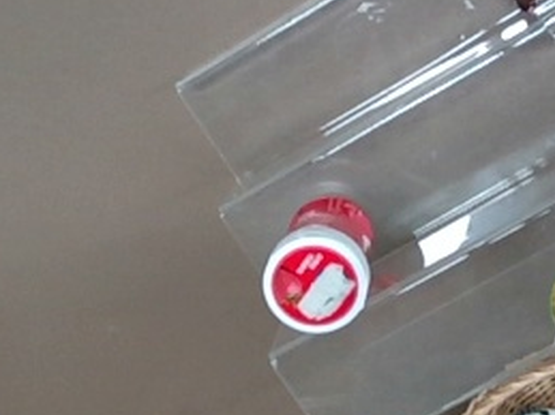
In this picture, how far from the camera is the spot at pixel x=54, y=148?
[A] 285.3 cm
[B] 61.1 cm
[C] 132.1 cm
B
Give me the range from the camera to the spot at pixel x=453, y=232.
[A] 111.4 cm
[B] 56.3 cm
B
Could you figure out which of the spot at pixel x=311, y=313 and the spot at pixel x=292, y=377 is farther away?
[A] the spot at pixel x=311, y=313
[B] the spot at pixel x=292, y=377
B
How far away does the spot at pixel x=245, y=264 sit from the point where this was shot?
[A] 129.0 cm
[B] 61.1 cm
B
